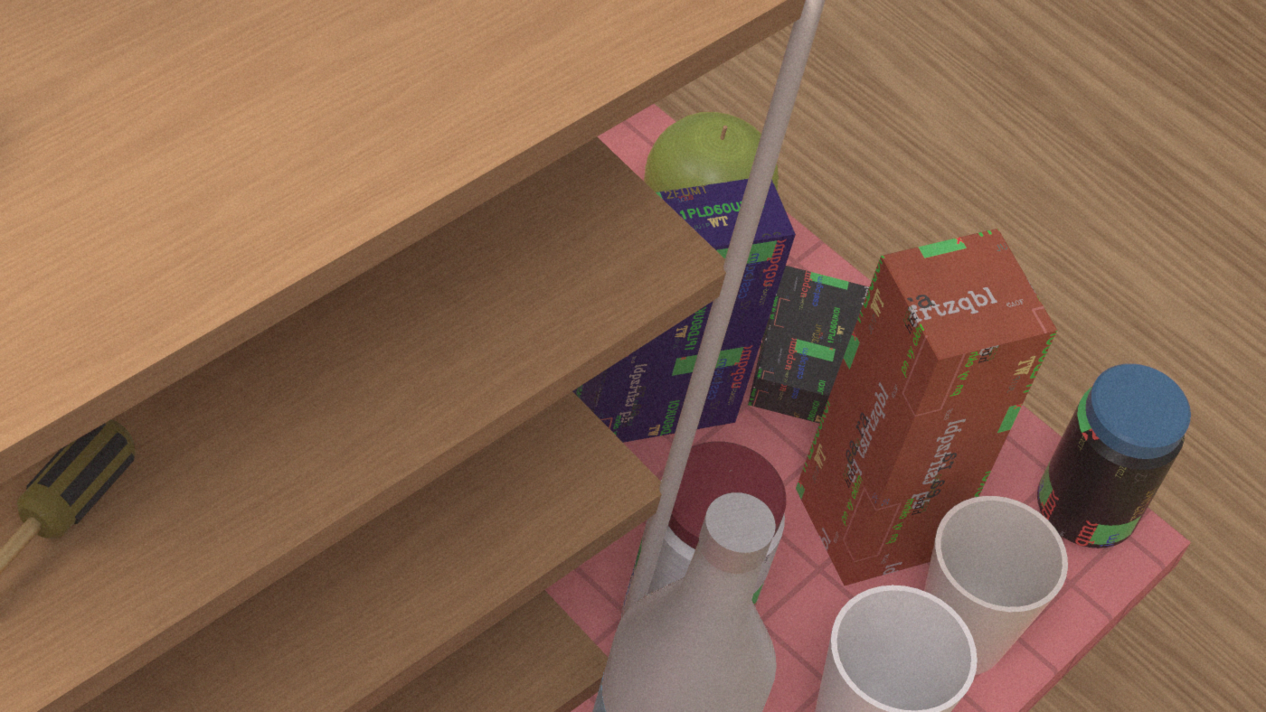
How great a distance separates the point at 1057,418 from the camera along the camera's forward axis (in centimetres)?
244.8

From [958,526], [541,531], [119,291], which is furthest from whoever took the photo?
[958,526]

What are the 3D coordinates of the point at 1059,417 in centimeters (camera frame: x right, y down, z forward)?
(40.4, 5.9, 244.9)

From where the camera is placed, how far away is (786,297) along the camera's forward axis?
59.76 inches

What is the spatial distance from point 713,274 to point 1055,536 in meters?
0.37

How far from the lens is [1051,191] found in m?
2.62

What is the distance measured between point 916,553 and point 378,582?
38.1cm

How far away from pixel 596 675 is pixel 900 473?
0.632ft

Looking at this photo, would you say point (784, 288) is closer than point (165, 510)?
No

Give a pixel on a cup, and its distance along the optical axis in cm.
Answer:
(996, 570), 142.0 cm

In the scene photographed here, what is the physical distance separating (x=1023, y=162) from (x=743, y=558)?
1614 millimetres

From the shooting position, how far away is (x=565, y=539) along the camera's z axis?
120.6cm

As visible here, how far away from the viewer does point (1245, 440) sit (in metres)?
2.47

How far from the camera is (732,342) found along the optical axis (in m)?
1.42

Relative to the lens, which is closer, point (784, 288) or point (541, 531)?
point (541, 531)

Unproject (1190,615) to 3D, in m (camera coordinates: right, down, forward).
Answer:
(0.505, 0.235, 2.339)

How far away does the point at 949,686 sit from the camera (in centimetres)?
132.0

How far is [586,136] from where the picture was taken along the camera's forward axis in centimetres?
91.1

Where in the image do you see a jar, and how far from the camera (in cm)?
(1114, 455), 140.8 cm
